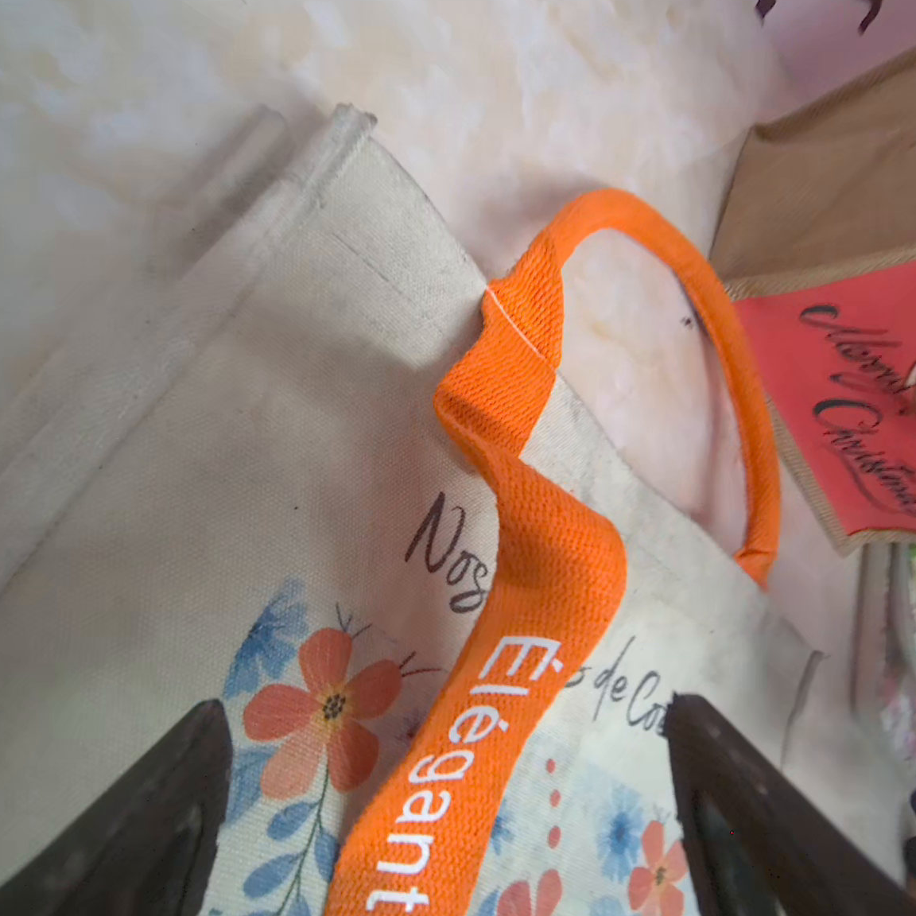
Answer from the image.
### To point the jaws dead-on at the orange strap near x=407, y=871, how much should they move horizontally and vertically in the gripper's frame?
0.009 metres to the left, then 0.062 metres down

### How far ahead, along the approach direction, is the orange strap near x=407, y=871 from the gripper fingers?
0.010 metres

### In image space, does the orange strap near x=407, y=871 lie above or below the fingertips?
below

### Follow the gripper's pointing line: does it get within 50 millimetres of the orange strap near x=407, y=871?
no

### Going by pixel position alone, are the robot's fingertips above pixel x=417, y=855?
yes

